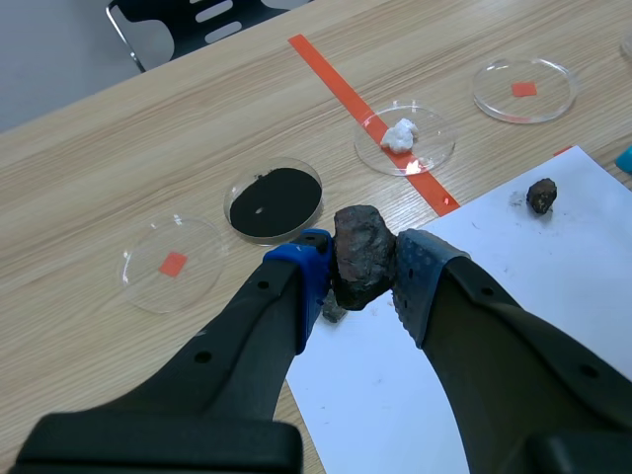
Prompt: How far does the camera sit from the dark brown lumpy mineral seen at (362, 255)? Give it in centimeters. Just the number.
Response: 12.7

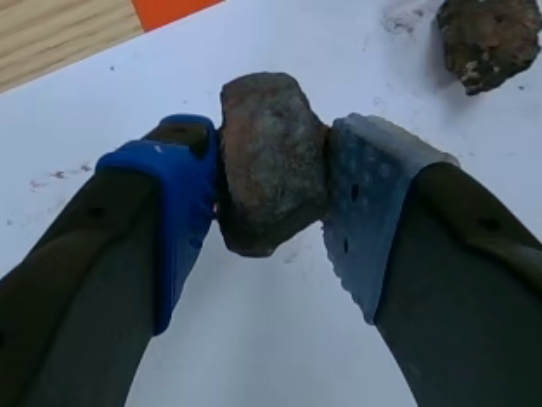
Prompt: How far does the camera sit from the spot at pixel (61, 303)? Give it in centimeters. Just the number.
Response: 8.1

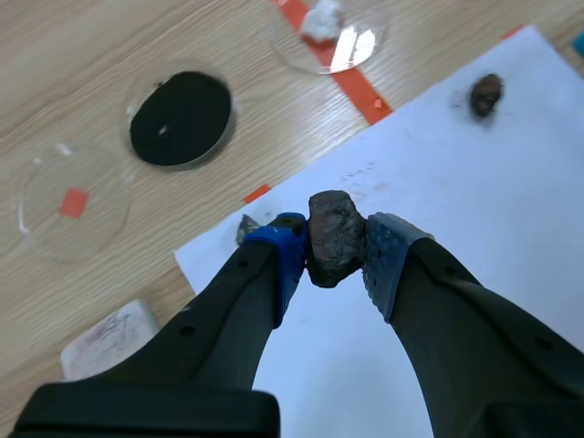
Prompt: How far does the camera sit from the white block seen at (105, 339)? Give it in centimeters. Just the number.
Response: 22.3

